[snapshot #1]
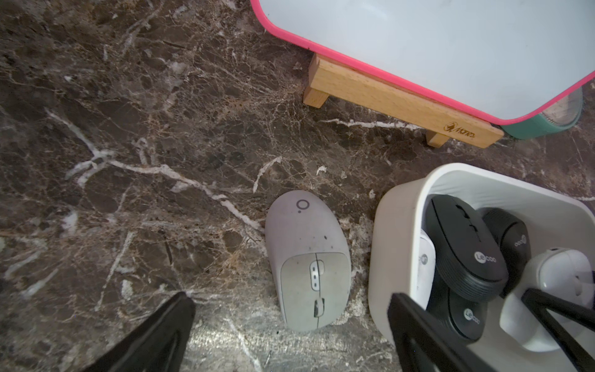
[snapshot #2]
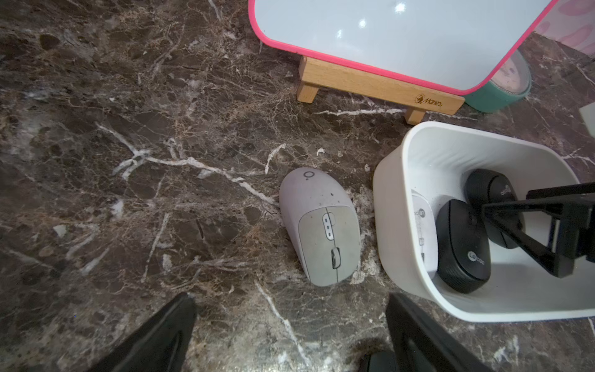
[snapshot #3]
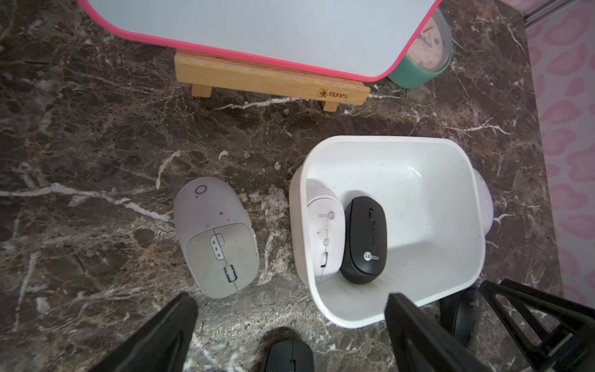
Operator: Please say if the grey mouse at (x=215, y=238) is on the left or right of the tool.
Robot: left
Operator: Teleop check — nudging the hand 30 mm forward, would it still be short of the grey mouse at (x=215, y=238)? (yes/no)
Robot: yes
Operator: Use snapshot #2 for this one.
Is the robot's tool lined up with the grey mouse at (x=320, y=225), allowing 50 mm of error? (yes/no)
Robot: yes
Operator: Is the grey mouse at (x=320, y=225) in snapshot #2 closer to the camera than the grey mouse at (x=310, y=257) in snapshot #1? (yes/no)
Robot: no
